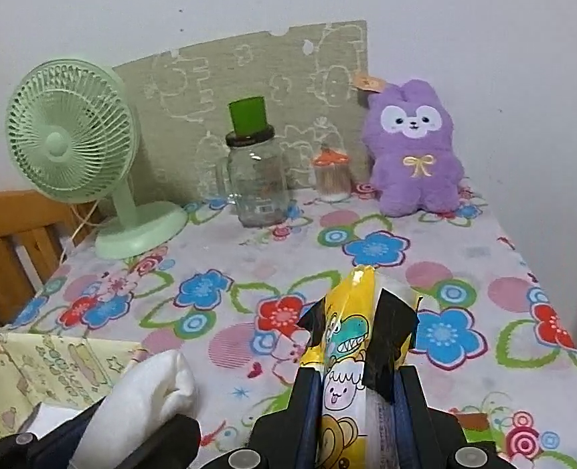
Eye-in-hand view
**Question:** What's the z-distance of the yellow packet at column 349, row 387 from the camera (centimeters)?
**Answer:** approx. 10.0 cm

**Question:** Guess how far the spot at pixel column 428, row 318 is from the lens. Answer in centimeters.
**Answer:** approx. 37.9 cm

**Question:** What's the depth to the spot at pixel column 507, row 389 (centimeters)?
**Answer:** approx. 28.3 cm

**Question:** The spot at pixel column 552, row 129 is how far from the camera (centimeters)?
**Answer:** approx. 62.1 cm

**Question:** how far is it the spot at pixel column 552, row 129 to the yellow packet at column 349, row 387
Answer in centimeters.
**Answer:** approx. 73.3 cm

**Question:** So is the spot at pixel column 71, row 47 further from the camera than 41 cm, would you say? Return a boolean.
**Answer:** true

